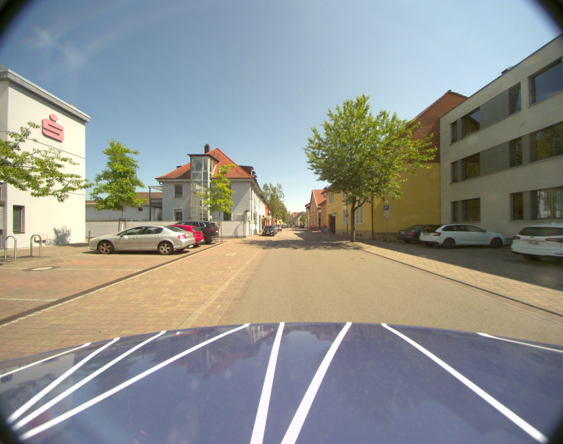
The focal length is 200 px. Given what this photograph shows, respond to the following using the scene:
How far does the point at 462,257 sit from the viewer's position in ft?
30.3

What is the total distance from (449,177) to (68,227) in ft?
95.5

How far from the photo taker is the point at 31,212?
1147 centimetres

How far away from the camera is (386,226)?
58.3 ft

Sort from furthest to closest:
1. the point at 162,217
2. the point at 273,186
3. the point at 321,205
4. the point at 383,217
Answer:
the point at 321,205 > the point at 273,186 > the point at 162,217 > the point at 383,217

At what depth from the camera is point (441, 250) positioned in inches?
459

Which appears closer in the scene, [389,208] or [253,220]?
[389,208]

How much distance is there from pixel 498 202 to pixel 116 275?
20.7 meters

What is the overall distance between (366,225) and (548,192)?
10835mm

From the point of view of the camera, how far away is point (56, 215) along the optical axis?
12779 millimetres

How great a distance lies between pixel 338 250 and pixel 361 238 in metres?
9.08

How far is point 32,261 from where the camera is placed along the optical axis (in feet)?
26.2

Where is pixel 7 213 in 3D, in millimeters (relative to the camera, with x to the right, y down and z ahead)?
(-14540, -574, 10449)

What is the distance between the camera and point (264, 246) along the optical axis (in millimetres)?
15054

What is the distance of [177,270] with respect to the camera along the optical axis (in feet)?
23.1

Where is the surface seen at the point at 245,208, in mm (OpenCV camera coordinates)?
(-4642, -1956, 24851)

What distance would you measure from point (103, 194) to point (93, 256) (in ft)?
16.7

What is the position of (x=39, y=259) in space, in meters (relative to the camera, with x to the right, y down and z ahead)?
(-10.11, 1.45, 8.21)

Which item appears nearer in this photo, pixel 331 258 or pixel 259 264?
pixel 259 264

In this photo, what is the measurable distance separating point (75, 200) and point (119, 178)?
494 cm

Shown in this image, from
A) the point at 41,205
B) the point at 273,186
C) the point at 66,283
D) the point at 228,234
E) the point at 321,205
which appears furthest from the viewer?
the point at 321,205

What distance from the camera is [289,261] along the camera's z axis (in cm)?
862

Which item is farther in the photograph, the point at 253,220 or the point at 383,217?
the point at 253,220
